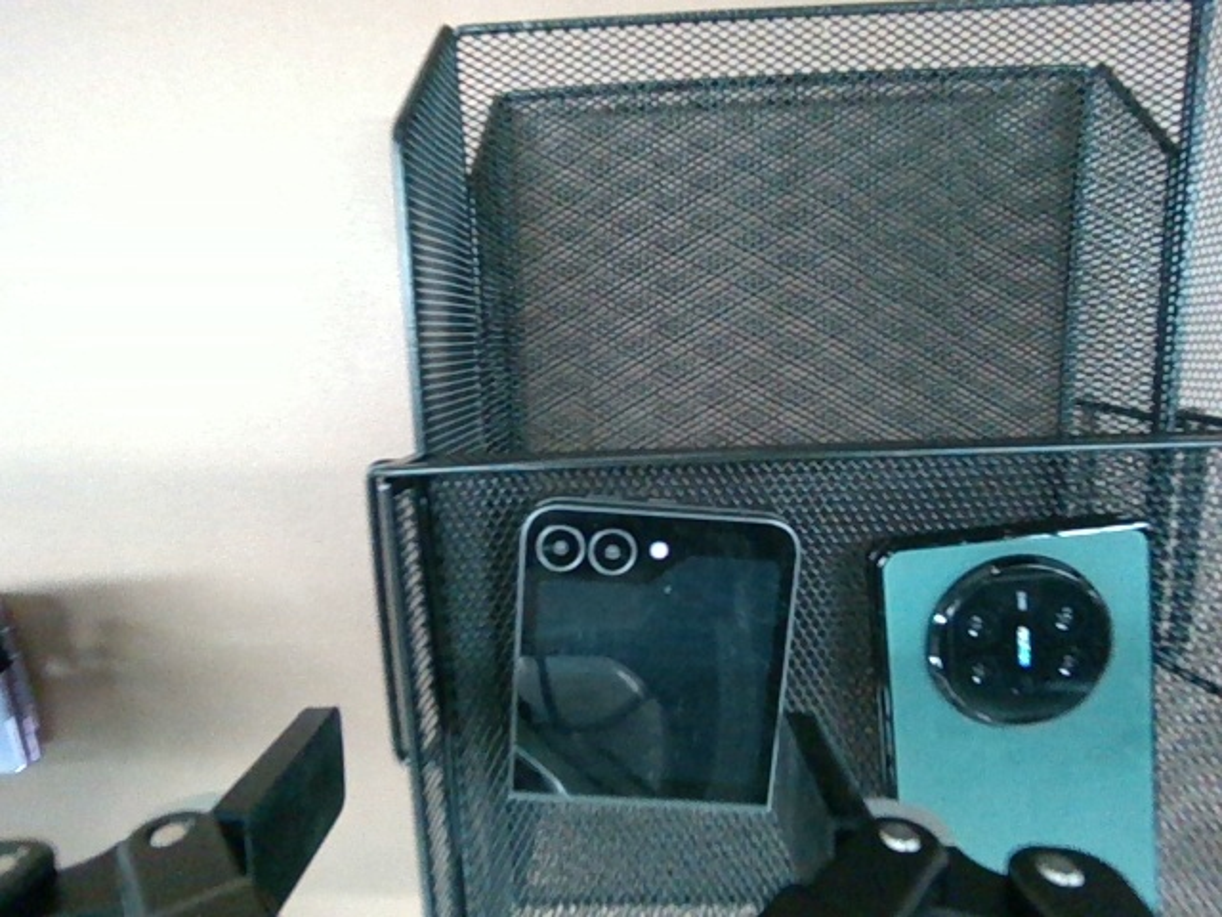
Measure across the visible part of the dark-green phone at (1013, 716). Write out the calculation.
Actual span ≈ 7.1 cm
Endpoints: (882, 721), (1151, 712)
Span in the image = sqrt((1151 - 882)^2 + (721 - 712)^2) = 269 px
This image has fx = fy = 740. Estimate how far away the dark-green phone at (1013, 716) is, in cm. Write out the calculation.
Distance from the camera = focal length * actual span / span in the image = 740 * 7.1 / 269 = 19.5 cm
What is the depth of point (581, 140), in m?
0.309
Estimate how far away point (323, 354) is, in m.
0.330
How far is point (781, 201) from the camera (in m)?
0.310
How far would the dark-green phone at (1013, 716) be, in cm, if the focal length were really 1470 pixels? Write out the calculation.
Distance from the camera = focal length * actual span / span in the image = 1470 * 7.1 / 269 = 38.8 cm
